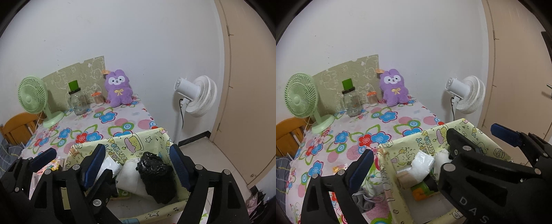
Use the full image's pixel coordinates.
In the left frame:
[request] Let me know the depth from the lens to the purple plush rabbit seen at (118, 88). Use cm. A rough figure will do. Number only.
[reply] 53
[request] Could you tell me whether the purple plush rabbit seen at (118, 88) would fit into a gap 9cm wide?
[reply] No.
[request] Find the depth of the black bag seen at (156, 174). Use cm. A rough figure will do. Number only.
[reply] 15
